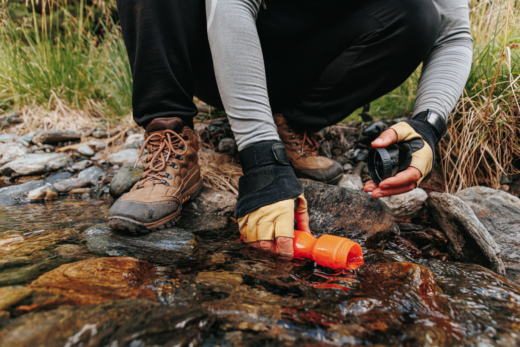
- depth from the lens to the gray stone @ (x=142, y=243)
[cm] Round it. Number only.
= 54
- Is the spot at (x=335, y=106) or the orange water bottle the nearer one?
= orange water bottle
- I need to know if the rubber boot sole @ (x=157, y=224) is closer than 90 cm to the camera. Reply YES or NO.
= YES
